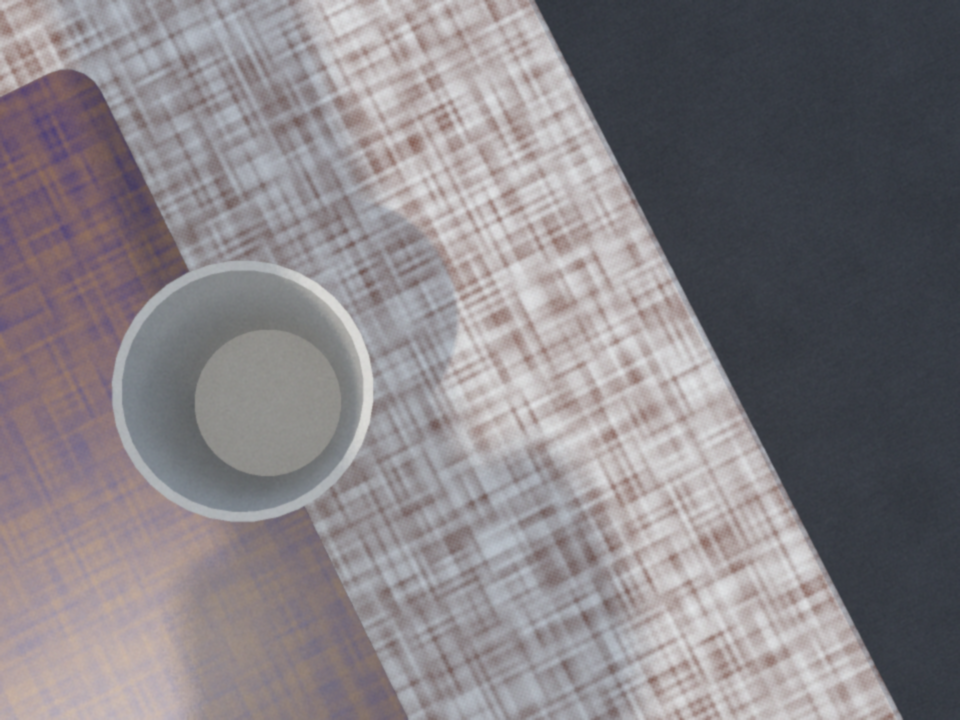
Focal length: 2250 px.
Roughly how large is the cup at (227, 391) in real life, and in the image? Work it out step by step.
Real size ≈ 8.1 cm
Edges: (112, 391), (372, 391)
Size in the image = 372 - 112 = 260 px
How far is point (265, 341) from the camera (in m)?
0.79
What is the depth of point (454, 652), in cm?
79.0
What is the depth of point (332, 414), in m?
0.79
